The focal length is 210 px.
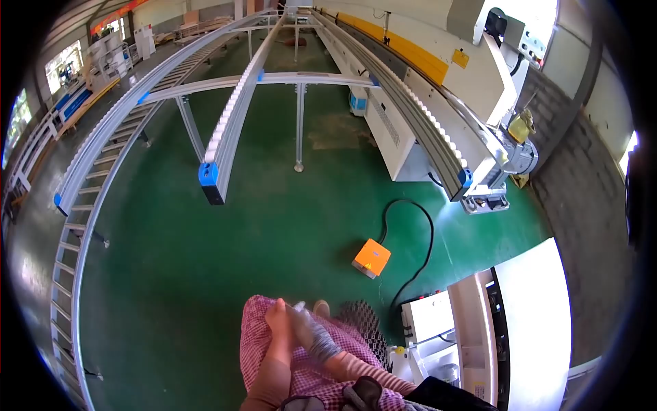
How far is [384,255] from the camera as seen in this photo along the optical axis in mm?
1235

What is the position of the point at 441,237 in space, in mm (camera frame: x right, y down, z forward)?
(956, 300, 1467)

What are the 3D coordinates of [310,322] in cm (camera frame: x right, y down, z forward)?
(-2.8, 29.5, 44.2)

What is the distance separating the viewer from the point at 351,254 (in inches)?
53.65

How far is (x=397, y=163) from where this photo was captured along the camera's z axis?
55.07 inches

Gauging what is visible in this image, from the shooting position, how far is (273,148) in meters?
1.55

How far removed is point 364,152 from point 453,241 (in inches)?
43.79

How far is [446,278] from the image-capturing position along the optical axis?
4.044 feet

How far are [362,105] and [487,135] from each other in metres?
1.23

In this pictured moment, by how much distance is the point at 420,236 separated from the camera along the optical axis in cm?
145.1

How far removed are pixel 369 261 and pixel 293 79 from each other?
45.31 inches

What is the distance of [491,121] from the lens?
64.4 centimetres

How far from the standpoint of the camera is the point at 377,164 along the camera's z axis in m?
1.85

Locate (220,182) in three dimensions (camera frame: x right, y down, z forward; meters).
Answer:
(-0.259, -0.045, 0.491)

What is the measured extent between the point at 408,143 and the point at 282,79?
888 millimetres

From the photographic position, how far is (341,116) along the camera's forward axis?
218.4 cm

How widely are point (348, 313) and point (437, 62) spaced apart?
1325 mm
